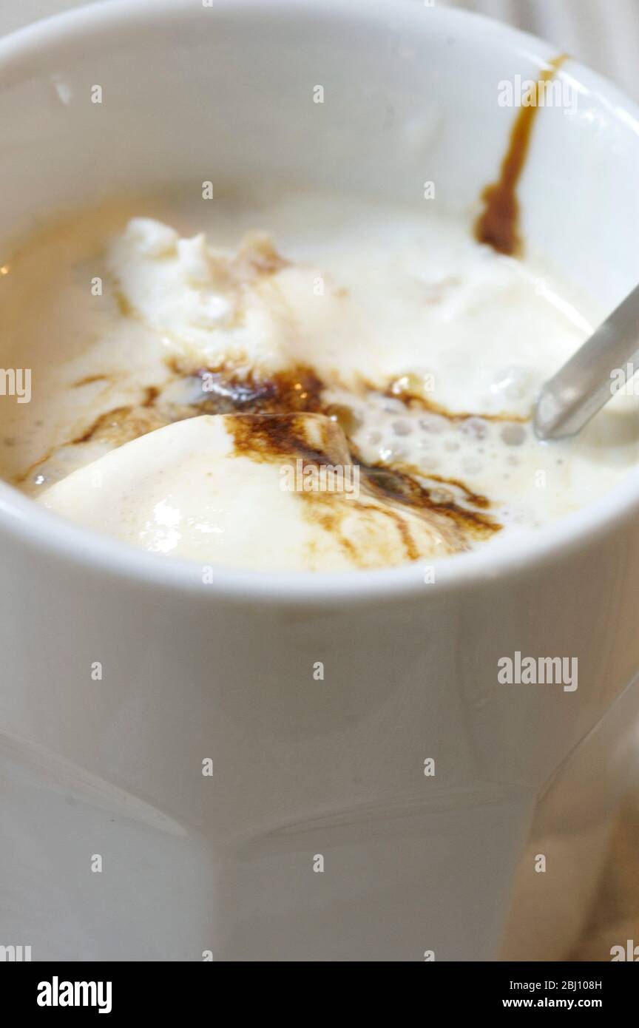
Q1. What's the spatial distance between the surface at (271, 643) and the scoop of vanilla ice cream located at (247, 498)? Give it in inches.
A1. Somewhere around 1.2 inches.

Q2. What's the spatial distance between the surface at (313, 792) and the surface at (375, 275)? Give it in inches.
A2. Somewhere around 4.0 inches.

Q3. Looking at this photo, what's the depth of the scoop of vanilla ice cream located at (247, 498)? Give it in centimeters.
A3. About 23.3 centimeters.

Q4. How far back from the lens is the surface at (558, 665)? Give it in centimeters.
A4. 22.5 centimeters, roughly.

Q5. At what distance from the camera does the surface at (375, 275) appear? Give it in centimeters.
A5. Estimated at 29.8 centimeters.

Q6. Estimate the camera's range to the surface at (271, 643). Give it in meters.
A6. Its depth is about 0.209 meters.

